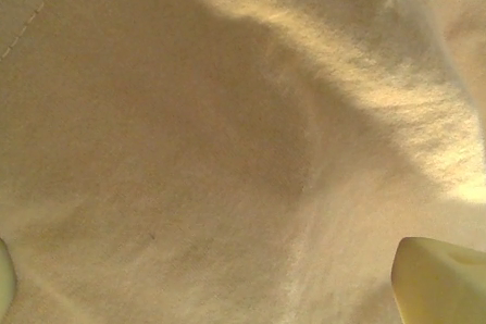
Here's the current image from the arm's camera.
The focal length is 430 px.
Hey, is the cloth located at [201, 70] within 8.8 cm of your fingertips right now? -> yes
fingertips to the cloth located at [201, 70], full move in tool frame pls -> right by 0.1 cm / up by 3.7 cm / forward by 1.8 cm
